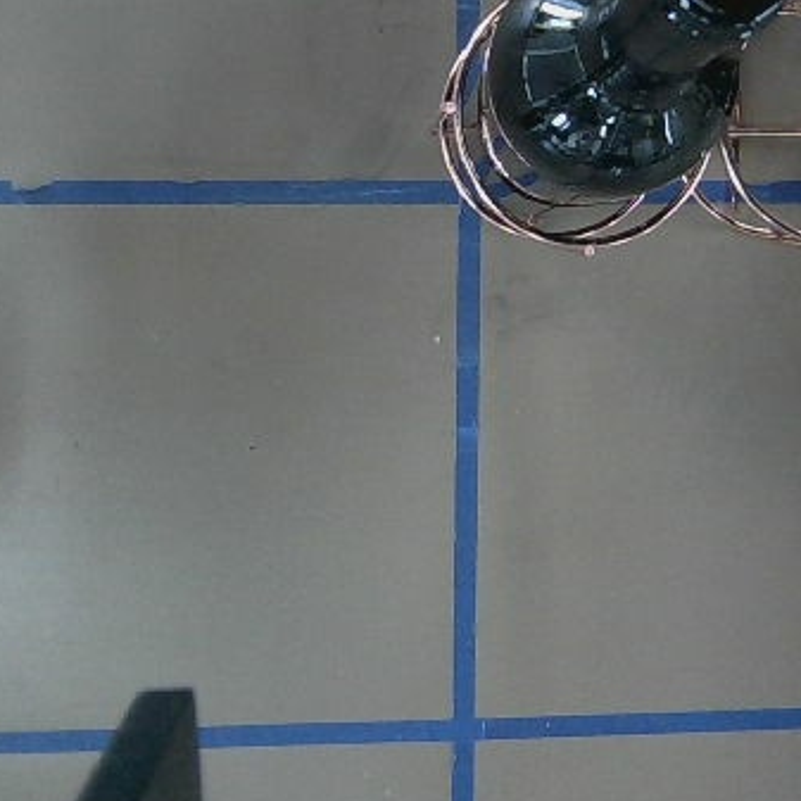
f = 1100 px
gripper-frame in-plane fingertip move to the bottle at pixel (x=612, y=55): 0.03 m right, then 0.11 m up
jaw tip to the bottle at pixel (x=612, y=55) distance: 0.17 m
